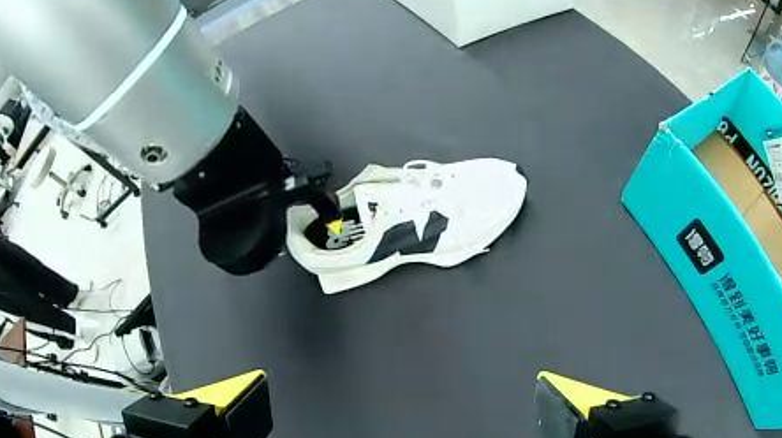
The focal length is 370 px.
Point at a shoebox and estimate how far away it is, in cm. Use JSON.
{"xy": [712, 226], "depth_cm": 28.9}
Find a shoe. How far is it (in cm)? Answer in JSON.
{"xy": [425, 211], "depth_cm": 39.6}
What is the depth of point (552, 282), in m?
0.415
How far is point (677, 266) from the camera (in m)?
0.373
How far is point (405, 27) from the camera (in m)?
0.661
